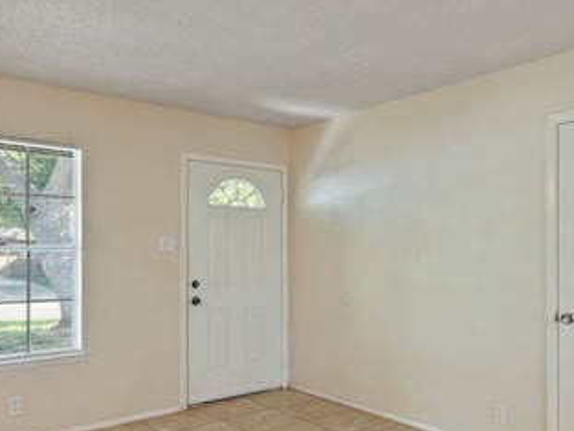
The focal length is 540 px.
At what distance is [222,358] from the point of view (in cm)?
489

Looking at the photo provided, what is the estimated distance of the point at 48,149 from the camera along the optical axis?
429 centimetres

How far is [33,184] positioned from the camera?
4.23 m

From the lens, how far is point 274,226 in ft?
17.3

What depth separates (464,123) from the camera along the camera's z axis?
3632 mm

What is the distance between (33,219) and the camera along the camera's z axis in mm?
4216

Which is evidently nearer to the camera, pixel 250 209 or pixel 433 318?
pixel 433 318

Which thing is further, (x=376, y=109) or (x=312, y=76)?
(x=376, y=109)

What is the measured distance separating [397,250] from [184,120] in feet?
6.94

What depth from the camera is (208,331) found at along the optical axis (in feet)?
15.9

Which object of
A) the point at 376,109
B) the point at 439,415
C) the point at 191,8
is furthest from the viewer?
the point at 376,109

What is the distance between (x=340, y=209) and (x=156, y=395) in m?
2.16

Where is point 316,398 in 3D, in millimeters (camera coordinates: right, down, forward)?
(281, 1660, 4766)

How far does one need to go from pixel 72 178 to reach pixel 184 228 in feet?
2.94

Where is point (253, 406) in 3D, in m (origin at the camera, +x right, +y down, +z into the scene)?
(-0.26, 1.65, 4.63)

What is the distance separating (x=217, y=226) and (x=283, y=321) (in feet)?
3.74

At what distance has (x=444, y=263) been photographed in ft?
12.2

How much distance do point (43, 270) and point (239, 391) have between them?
1908 millimetres

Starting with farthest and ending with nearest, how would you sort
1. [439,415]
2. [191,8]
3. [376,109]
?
[376,109], [439,415], [191,8]

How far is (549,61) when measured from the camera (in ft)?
10.2

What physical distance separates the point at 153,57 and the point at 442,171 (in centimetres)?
202

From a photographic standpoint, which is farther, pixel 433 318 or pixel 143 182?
pixel 143 182

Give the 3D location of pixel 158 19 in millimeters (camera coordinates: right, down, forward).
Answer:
(-614, -980, 2965)
